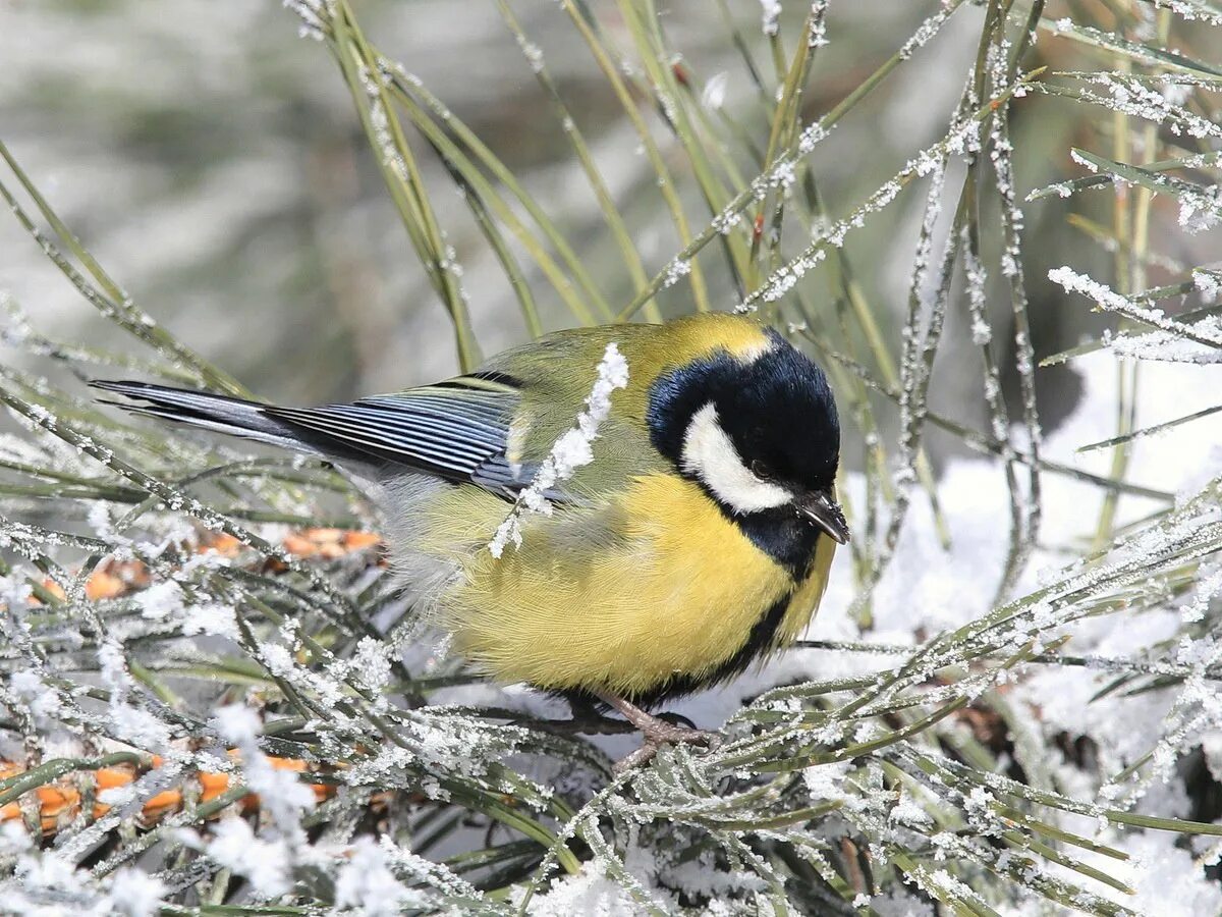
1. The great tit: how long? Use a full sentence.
The longest visible dimension of the great tit is 5.0 inches.
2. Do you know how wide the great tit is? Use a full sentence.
To grasp the great tit, the gripper must open about 2.4 inches.
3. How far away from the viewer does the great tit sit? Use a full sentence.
In camera coordinates, the great tit has a depth of 11.5 inches.
